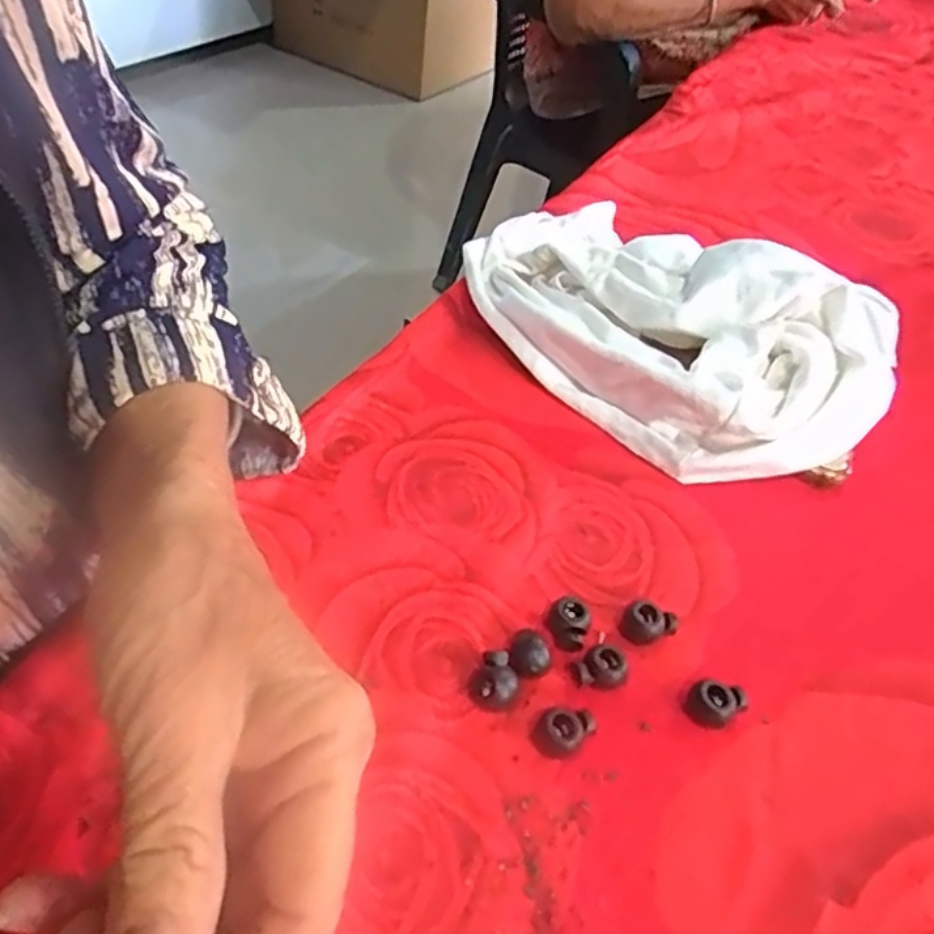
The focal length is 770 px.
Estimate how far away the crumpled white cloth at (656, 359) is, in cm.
40.1
